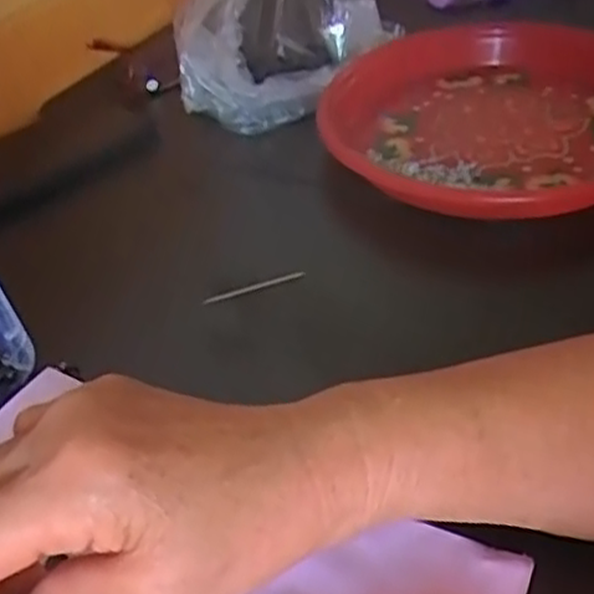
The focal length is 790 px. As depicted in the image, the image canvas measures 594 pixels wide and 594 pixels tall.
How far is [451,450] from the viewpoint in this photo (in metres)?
0.25

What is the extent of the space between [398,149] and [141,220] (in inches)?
8.71

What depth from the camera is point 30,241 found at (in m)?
0.68

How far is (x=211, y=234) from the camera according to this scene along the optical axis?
2.013 feet

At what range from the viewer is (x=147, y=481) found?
0.21 m

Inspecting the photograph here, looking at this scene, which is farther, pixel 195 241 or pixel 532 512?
pixel 195 241

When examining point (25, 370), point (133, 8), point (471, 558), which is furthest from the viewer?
point (133, 8)

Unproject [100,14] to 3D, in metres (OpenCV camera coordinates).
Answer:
(-0.161, -0.232, 0.665)

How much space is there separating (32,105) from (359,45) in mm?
249

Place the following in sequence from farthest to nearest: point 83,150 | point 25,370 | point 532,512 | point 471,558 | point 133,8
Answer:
point 133,8 > point 83,150 > point 25,370 > point 471,558 > point 532,512

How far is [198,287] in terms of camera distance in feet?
2.16

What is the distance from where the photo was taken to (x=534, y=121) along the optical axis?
53.2 cm

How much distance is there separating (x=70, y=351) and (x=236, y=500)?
0.54 metres

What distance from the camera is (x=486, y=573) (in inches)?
11.60

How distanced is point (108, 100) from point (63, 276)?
6.52 inches

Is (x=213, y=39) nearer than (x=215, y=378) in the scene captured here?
Yes

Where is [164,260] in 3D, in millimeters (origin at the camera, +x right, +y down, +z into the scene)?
(-108, -30, 651)

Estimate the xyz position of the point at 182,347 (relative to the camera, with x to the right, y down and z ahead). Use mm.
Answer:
(-102, 45, 708)

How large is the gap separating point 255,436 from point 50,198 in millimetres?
467

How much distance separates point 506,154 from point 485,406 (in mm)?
290

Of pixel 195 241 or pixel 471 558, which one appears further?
pixel 195 241

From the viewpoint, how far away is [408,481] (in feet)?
0.81

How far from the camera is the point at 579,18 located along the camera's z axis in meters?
0.69
